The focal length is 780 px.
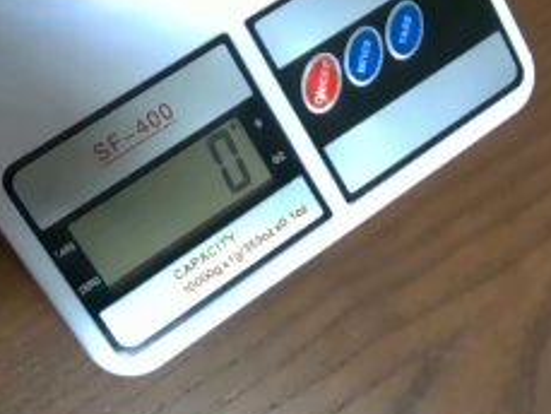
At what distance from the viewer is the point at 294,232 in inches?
8.24

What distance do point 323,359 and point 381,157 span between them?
6.0cm

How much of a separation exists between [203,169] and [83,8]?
0.049 metres

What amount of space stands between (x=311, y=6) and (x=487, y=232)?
0.088 m

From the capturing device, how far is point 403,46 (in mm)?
219

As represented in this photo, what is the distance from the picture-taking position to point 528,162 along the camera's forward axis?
0.250m

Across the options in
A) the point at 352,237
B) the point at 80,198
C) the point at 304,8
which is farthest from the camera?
the point at 352,237

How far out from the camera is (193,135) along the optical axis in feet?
0.654

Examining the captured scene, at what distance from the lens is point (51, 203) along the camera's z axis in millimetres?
187

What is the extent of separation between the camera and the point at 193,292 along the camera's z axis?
7.83 inches

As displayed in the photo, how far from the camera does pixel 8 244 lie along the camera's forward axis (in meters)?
0.203

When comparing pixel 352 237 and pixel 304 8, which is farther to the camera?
pixel 352 237

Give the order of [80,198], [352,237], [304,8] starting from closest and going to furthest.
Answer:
[80,198]
[304,8]
[352,237]

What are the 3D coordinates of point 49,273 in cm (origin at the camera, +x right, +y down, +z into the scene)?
(-5.5, 1.6, 18.7)

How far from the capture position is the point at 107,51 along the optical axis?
0.192m

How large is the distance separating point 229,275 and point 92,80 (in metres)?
0.060

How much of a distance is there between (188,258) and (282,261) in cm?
2.6

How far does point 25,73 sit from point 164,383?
0.292 feet

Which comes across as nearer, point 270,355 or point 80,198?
point 80,198

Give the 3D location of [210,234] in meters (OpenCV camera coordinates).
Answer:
(-0.017, 0.007, 0.201)

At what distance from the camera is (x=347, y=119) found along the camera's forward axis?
214 mm

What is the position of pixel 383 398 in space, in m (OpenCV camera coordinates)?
(0.032, 0.056, 0.229)
